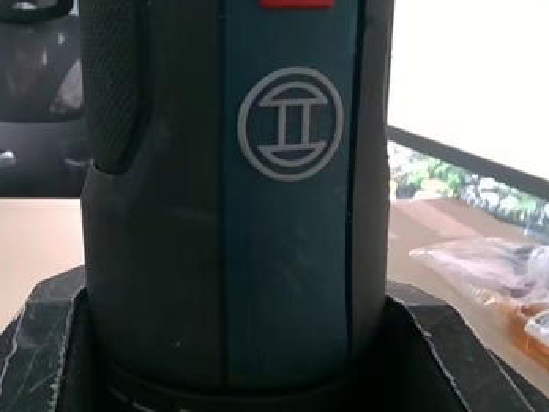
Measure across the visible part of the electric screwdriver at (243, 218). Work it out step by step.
Physical span ≈ 3.5 cm
Opposite edges: (84, 218), (385, 218)
Span in the image = 385 − 84 = 301 px
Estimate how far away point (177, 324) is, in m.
0.068
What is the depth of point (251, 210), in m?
0.064
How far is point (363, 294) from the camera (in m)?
0.072
